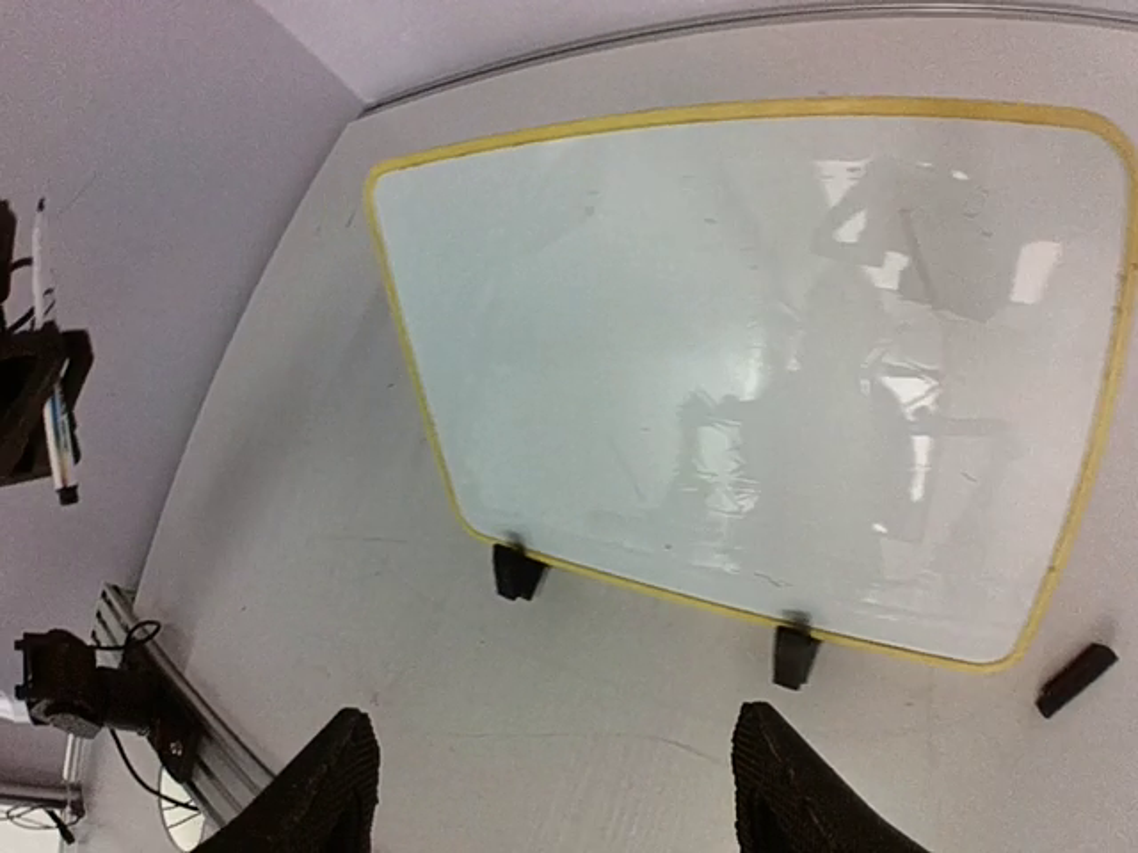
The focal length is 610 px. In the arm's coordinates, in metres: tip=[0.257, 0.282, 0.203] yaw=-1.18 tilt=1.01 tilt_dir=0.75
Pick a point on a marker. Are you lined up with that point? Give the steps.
Marker: pixel (57, 425)
Spot straight below the gripper: (776, 701)
Error right in the picture ≈ -0.217 m
Error up in the picture ≈ 0.093 m
Picture right, in the arm's axes = (cos(yaw), sin(yaw)) = (cos(-1.18), sin(-1.18)) = (0.381, -0.925)
Picture up, in the arm's axes = (-sin(yaw), cos(yaw)) = (0.925, 0.381)
Move = error right × picture right + error up × picture up = -0.217 × (0.381, -0.925) + 0.093 × (0.925, 0.381) = (0.003, 0.236) m
Target = tip + move = (0.257, 0.282) + (0.003, 0.236) = (0.260, 0.518) m
Length of the move = √(0.003² + 0.236²) = 0.236 m
Lined up (within 0.02 m)? 0.236 ≥ 0.02, so no
